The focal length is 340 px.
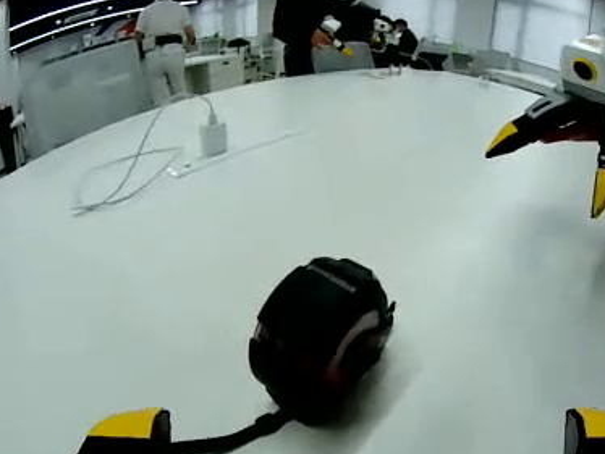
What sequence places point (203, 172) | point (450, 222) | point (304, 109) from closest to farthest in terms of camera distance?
point (450, 222)
point (203, 172)
point (304, 109)

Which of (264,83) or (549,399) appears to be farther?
(264,83)

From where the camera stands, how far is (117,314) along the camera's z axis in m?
0.27

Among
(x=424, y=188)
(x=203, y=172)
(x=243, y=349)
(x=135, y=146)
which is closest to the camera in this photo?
(x=243, y=349)

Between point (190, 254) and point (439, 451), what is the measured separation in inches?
11.07

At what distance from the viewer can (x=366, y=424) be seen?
7.09 inches

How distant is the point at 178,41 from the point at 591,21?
533.3cm

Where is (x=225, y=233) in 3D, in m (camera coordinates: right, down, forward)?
(-0.083, 0.006, 0.364)

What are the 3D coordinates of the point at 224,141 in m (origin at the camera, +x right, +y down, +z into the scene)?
(-0.134, -0.141, 0.549)

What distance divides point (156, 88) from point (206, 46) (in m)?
2.97

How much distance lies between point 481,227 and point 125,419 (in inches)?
14.96

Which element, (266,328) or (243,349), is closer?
(266,328)

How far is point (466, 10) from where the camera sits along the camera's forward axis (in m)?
4.35

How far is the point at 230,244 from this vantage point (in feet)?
1.13

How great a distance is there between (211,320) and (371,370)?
5.15 inches

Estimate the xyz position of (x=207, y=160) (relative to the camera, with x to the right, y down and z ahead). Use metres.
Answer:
(-0.159, -0.109, 0.546)

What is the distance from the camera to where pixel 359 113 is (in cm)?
77.2

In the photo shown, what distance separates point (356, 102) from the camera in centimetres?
88.5

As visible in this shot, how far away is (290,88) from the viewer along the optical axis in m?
1.10

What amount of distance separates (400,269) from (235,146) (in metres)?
0.41

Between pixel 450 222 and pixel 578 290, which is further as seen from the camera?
pixel 450 222

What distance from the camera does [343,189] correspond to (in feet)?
1.43

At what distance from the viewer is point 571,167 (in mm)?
542
